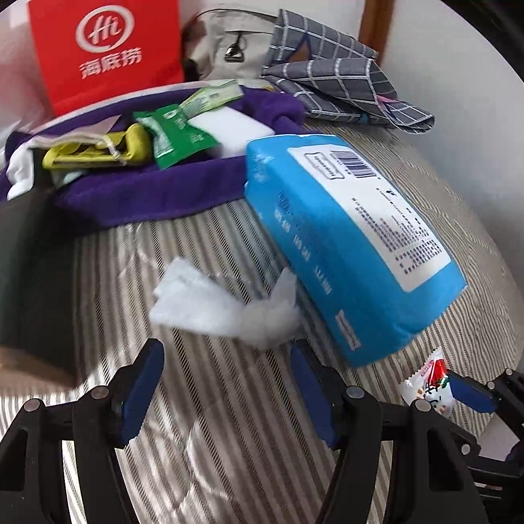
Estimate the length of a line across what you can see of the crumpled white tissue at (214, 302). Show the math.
Real size ≈ 9.0 cm
Edges: (155, 297), (301, 311)
Size in the image = √((301 − 155)² + (311 − 297)²) = 147 px
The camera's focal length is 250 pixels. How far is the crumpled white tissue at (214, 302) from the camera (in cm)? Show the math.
Depth = focal length × real size / size in the image = 250 × 9.0 / 147 = 15.3 cm
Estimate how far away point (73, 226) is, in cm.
16.3
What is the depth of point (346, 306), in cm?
11.6
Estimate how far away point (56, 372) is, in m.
0.10
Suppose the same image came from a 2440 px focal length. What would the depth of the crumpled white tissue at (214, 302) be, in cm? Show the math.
Depth = focal length × real size / size in the image = 2440 × 9.0 / 147 = 149.4 cm
